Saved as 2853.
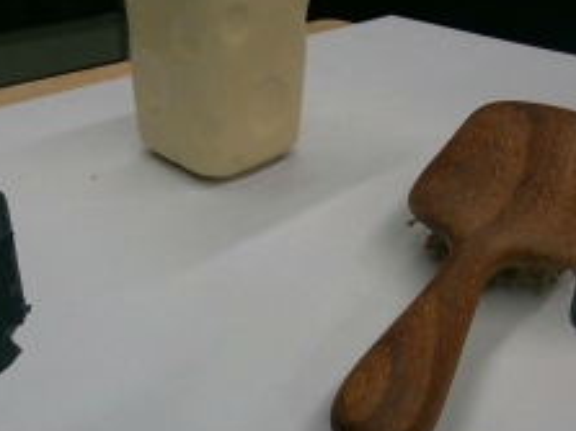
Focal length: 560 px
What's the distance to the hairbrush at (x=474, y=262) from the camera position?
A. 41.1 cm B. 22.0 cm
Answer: B
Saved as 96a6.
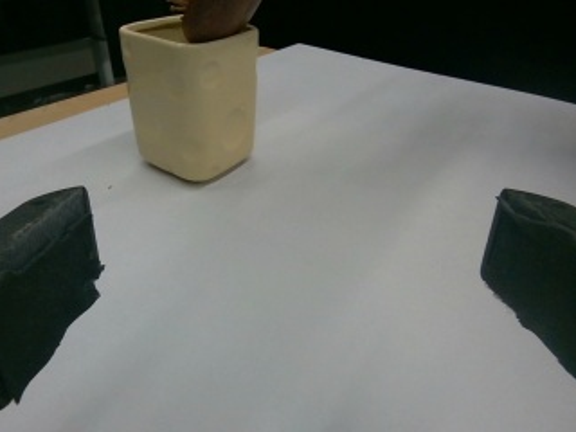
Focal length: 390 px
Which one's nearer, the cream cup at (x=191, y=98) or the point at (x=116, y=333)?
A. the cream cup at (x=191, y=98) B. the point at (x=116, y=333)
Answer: B
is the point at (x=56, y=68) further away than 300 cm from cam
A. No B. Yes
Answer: A
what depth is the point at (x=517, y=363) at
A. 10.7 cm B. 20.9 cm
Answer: B
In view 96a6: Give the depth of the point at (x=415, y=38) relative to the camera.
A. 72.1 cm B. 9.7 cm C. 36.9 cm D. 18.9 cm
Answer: A
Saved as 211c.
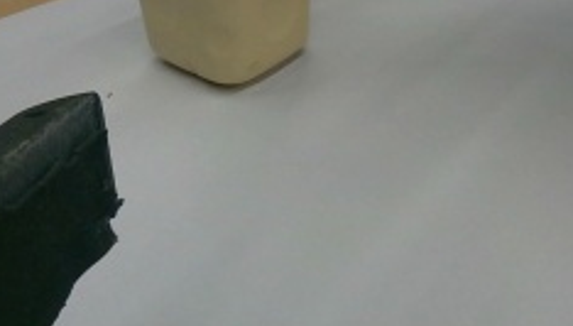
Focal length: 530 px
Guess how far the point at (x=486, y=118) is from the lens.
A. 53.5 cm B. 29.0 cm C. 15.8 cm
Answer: B
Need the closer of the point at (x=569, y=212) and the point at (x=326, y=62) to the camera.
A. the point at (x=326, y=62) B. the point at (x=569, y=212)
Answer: B
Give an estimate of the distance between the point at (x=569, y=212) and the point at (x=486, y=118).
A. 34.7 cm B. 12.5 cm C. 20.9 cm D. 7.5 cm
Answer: D
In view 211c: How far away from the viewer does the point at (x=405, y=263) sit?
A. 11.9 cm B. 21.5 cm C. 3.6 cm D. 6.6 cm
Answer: B
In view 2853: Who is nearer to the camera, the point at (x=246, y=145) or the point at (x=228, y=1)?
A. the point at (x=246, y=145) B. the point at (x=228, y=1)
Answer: B
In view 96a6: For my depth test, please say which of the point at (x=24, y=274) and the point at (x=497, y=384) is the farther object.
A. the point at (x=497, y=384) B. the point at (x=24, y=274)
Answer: A
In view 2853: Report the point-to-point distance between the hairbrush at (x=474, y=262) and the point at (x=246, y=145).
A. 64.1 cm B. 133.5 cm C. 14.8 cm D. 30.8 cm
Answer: C
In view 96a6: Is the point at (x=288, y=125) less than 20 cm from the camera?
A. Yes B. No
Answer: B
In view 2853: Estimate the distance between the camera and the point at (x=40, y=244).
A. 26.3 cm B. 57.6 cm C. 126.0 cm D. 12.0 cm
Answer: A
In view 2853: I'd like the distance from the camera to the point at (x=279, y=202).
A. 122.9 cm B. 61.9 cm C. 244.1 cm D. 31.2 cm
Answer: D
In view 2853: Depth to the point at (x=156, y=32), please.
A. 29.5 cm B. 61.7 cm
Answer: A
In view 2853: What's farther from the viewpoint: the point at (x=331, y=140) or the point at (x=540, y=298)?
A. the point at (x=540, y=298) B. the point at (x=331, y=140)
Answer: B
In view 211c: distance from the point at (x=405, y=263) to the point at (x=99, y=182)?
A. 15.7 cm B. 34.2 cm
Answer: A
